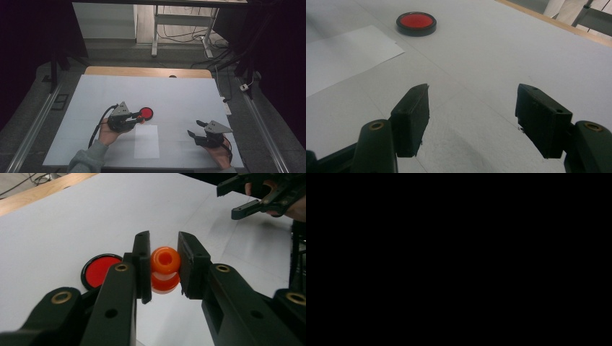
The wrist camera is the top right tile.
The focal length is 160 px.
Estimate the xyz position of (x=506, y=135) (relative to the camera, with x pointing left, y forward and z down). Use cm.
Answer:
(-4.7, 15.6, 5.0)

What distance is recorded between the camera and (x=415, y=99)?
7.9 cm

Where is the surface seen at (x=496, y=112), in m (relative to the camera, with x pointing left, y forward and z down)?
(-0.041, 0.174, 0.029)

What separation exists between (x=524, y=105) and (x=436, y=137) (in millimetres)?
92

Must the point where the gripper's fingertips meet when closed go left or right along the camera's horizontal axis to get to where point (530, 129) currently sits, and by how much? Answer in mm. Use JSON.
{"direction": "right", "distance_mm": 29}

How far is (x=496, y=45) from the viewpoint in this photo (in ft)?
0.876

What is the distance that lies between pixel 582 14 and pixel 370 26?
1.540m

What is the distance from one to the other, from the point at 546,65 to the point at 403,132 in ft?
0.798

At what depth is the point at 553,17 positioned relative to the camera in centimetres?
167.8

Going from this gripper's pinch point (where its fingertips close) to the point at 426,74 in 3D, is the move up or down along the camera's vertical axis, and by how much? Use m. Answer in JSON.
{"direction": "up", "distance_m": 0.022}

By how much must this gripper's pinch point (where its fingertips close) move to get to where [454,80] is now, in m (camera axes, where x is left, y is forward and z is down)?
(0.014, 0.089, -0.014)

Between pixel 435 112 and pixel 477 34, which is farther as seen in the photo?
pixel 477 34

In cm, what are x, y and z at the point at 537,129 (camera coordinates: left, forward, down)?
(-3.9, 7.8, 2.2)

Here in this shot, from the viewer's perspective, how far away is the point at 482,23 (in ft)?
1.048

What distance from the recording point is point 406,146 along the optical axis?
0.227 feet

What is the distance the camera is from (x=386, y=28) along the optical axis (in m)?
0.269

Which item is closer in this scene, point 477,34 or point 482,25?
point 477,34

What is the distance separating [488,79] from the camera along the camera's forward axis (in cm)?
20.8

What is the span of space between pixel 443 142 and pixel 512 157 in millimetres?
64

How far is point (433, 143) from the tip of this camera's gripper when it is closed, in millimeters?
64

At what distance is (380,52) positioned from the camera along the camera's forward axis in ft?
0.737

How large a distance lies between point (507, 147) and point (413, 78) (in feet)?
0.434

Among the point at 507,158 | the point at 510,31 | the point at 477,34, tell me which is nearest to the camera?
the point at 507,158

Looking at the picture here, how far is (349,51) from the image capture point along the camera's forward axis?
21.9 centimetres

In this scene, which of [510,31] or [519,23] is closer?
[510,31]

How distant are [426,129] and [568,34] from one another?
0.345 meters

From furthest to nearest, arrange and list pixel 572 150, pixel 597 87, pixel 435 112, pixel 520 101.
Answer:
pixel 597 87 → pixel 435 112 → pixel 520 101 → pixel 572 150
